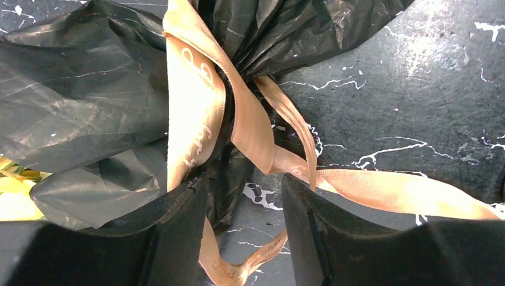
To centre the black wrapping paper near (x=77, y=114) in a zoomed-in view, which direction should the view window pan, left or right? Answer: left
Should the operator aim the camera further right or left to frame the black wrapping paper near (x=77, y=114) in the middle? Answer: left
